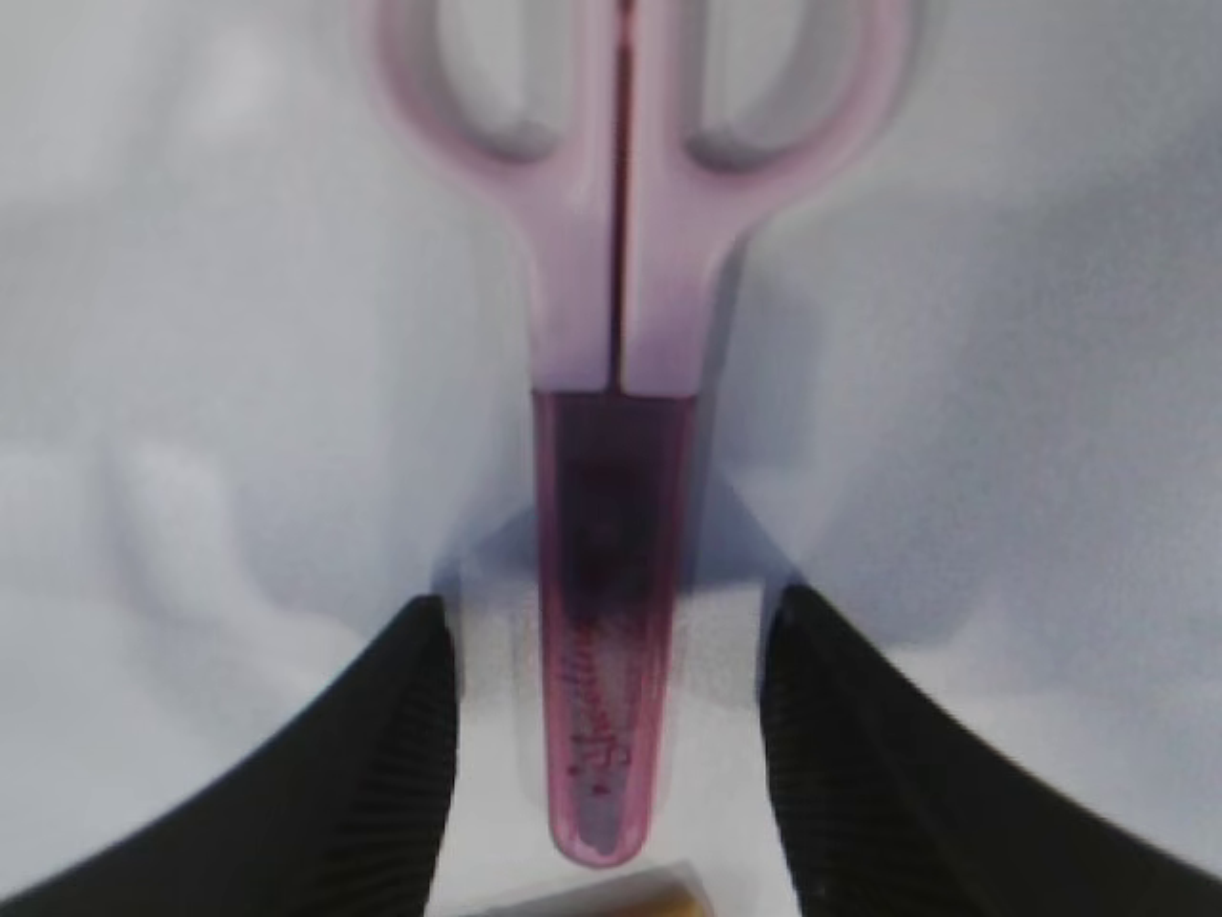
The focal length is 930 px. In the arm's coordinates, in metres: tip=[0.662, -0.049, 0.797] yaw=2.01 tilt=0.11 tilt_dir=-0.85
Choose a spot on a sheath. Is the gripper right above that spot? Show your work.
Sheath: pixel (611, 575)
Where the gripper would land: (605, 619)
Offset right in the picture ≈ 0.002 m
Offset up in the picture ≈ 0.010 m
Picture right, in the arm's axes = (cos(yaw), sin(yaw)) = (cos(2.01), sin(2.01)) = (-0.425, 0.905)
Picture up, in the arm's axes = (-sin(yaw), cos(yaw)) = (-0.905, -0.425)
Move = offset right × picture right + offset up × picture up = 0.002 × (-0.425, 0.905) + 0.010 × (-0.905, -0.425) = (-0.010, -0.002) m
Goal = tip + move = (0.662, -0.049) + (-0.010, -0.002) = (0.652, -0.051) m
Distance to move = √((-0.010)² + (-0.002)²) = 0.010 m
Lined up (within 0.02 m)? 0.010 < 0.02, so yes
